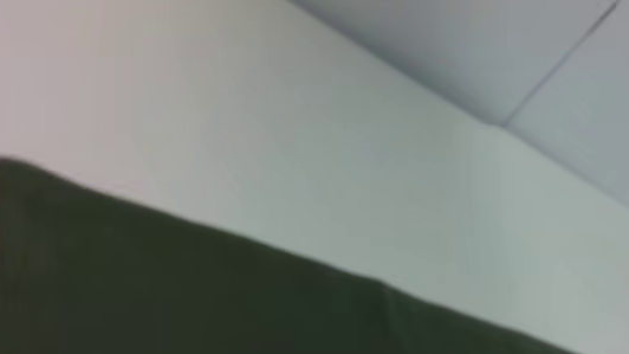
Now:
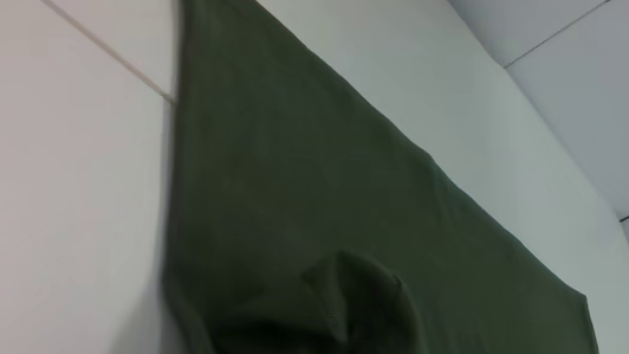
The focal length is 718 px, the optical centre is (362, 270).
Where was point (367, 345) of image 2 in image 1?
out of view
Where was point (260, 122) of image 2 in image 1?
[109, 340]
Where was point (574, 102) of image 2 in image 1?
[587, 137]
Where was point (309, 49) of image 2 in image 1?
[199, 214]
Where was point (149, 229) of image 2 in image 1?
out of view
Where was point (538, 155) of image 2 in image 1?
[554, 209]
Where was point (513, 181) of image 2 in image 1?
[518, 257]
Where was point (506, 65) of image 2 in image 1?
[501, 122]
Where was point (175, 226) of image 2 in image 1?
out of view
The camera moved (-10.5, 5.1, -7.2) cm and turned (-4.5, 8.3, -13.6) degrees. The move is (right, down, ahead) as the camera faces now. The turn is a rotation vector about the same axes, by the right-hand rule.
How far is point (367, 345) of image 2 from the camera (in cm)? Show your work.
In image 1: out of view, so can't triangulate
Depth ≈ 27.5 cm
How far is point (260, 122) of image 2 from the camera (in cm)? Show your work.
In image 1: (109, 340)
Lens distortion: small
Corrected for the turn = (109, 340) rotated by (4.5, -8.3, 13.6) degrees = (-17, 208)
Shift in x = -17 - 260 = -277 px
Pixels from centre = -17 - 362 = -379 px
Depth = (focal length * move right - pixels from centre * move ahead) / shift = (718 * (-10.5) - (-379) * (-7.2)) / (-277) = (-7539 - 2728.8) / (-277) = -10267.8 / (-277) = 37.1 cm
